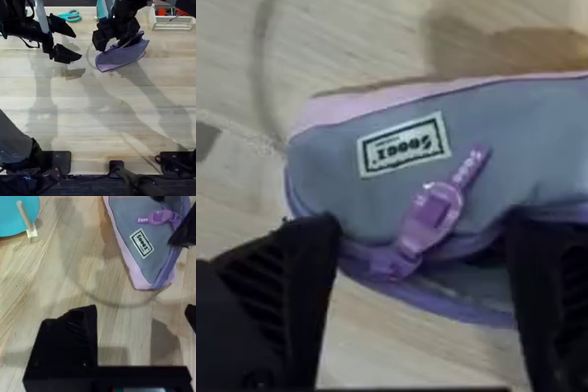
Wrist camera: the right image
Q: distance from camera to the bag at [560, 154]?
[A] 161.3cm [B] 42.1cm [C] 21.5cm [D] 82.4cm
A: [C] 21.5cm
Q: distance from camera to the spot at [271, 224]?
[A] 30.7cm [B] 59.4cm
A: [A] 30.7cm
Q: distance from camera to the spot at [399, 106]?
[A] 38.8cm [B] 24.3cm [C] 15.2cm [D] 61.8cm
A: [B] 24.3cm
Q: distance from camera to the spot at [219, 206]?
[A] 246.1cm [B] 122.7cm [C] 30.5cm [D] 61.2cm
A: [C] 30.5cm
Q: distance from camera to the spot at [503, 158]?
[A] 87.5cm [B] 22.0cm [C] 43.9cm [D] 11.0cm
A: [B] 22.0cm
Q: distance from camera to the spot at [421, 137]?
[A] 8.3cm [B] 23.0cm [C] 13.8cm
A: [B] 23.0cm
